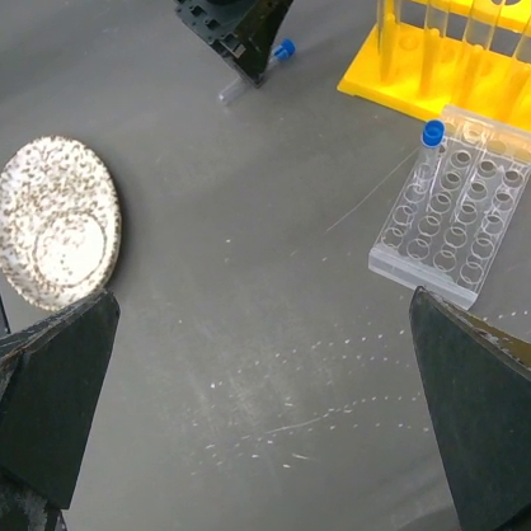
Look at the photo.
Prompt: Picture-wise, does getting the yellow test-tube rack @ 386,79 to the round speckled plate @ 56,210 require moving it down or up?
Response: down

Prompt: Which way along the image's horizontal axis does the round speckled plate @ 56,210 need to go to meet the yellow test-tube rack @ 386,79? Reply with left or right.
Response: right

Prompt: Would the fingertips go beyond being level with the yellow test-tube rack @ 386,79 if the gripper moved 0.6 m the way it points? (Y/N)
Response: Y.

